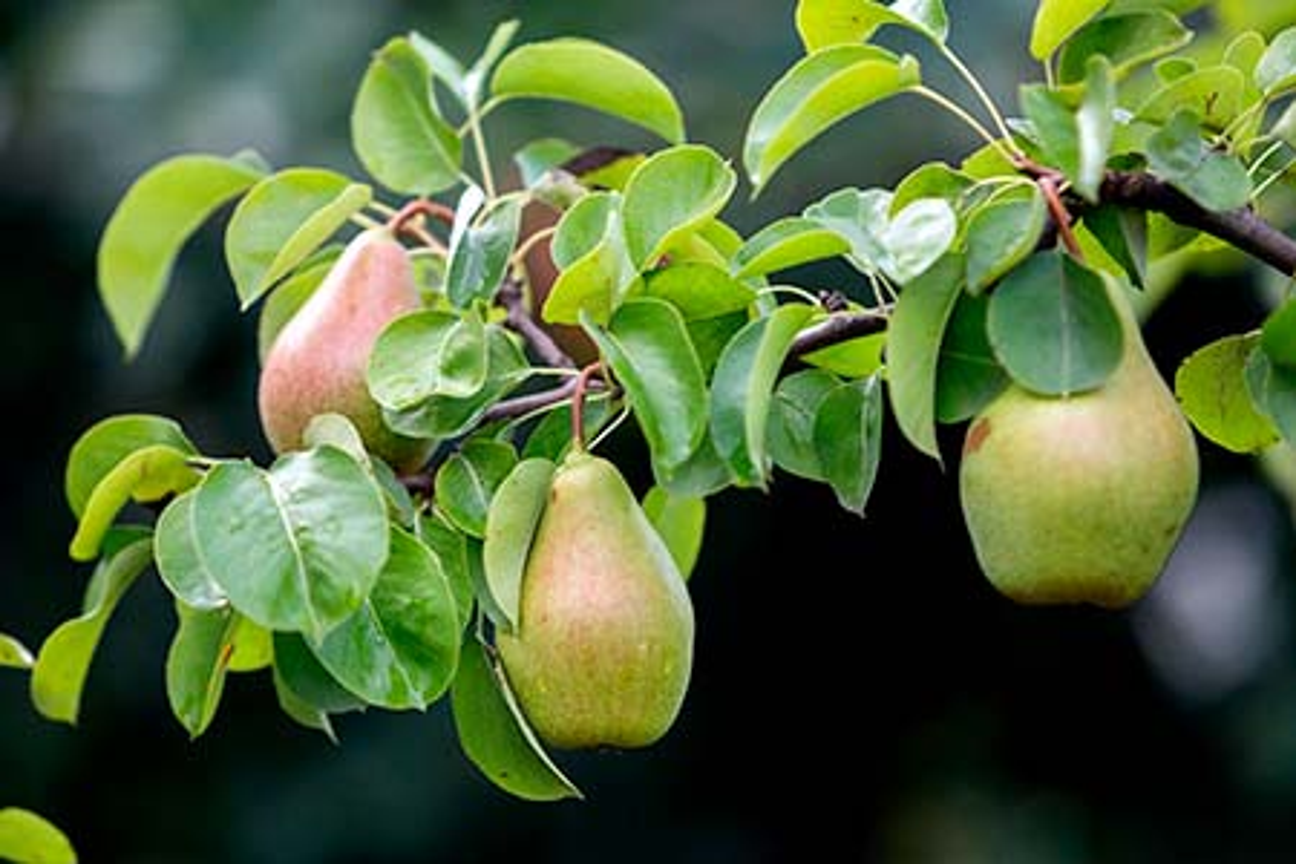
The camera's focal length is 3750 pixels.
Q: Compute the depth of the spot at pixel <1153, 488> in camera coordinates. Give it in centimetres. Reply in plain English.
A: Maybe 109.5 cm.
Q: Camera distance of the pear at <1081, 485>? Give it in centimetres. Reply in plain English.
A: I'd estimate 108.9 cm.
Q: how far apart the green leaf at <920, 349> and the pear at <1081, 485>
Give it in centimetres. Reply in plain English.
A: Just about 6.2 cm.
